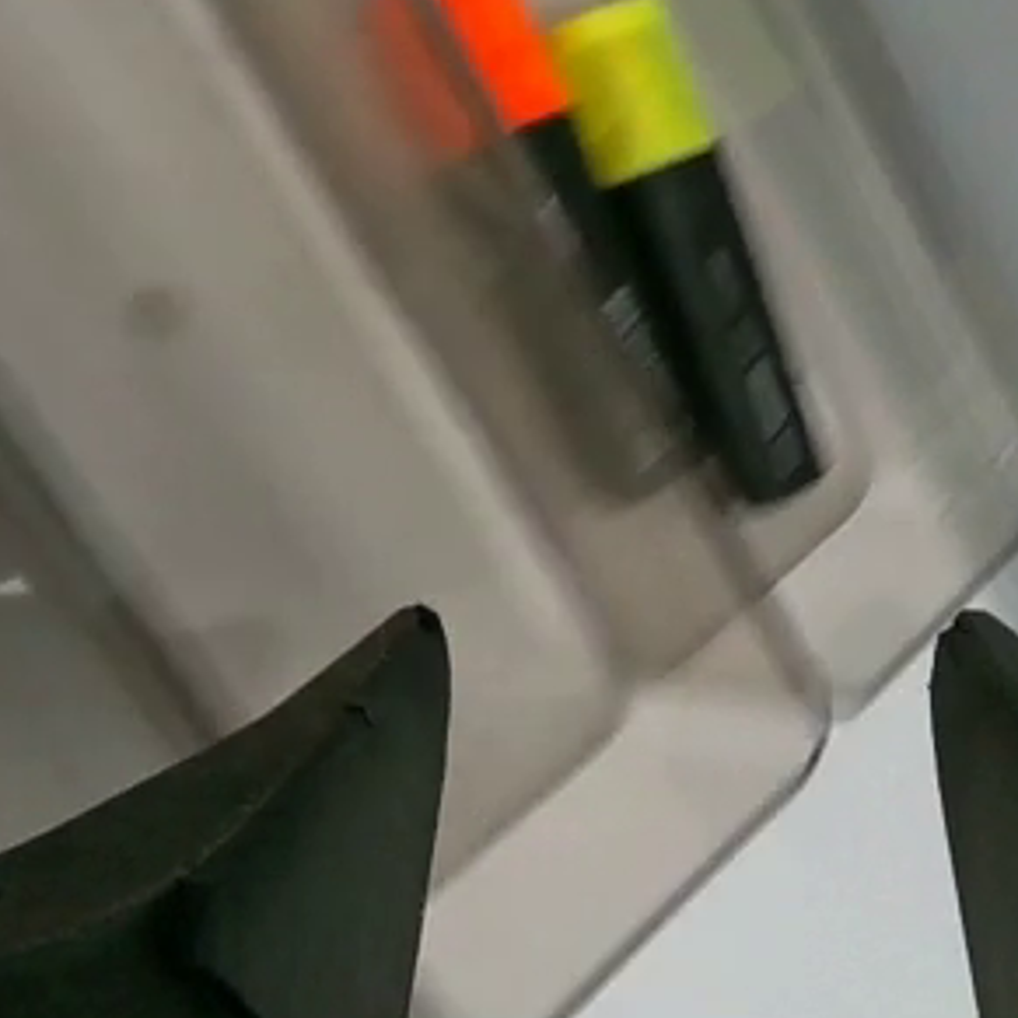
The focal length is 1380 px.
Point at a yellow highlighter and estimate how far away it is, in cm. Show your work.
Location: (634, 96)
Edge pixels: (605, 9), (769, 500)
Size in the image = sqrt((769 - 605)^2 + (500 - 9)^2) = 518 px
Physical size ≈ 10.1 cm
Distance from the camera = focal length * physical size / size in the image = 1380 * 10.1 / 518 = 26.9 cm
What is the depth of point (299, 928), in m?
0.092
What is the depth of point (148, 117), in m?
0.228
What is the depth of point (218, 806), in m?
0.091
